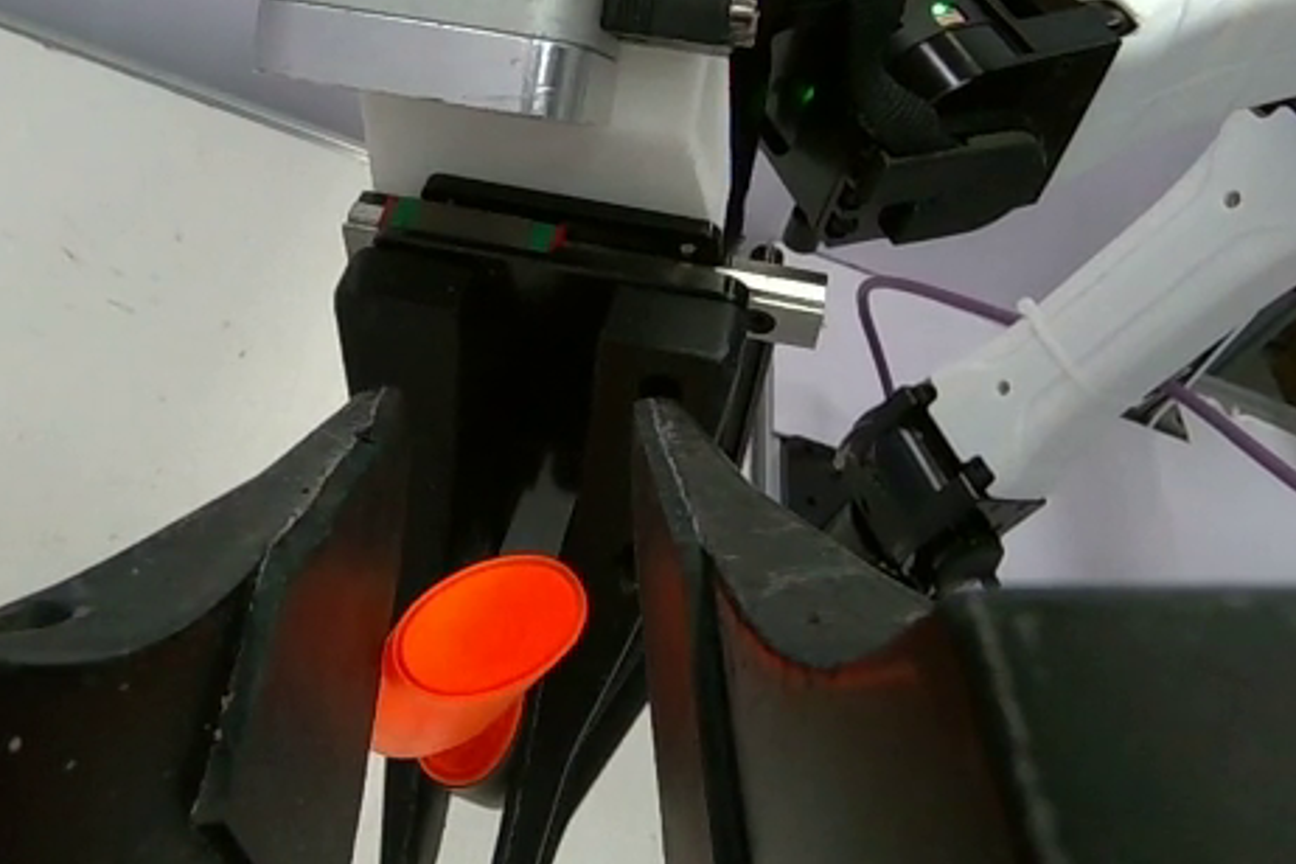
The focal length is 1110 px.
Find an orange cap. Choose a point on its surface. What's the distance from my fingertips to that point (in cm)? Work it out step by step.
Where the fingertips would meet: at (517, 420), depth ≈ 14.9 cm
Orange cap: at (481, 638), depth ≈ 13.4 cm
Ahead = object depth - fingertip depth = 13.4 - 14.9 = -1.5 cm
Right of the fingertips ≈ -0.4 cm
Down from the fingertips ≈ 2.5 cm
Straight-line distance = sqrt(ahead^2 + right^2 + down^2) = sqrt((-1.5)^2 + (-0.4)^2 + 2.5^2) = 2.9 cm
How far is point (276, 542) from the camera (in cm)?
9.3
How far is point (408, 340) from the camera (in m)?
0.171
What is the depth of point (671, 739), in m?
0.098
